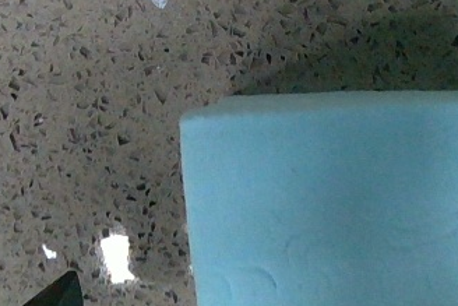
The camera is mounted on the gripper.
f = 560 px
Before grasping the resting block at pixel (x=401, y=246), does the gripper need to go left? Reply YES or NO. NO.
